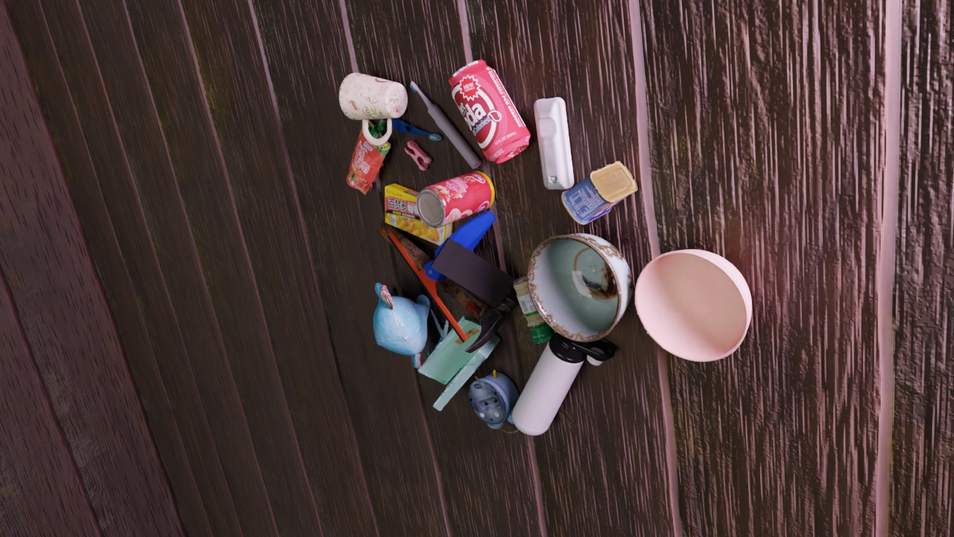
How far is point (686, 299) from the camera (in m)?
0.859
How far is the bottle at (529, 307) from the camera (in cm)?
112.3
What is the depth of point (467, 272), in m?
1.119
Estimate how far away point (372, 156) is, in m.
1.255
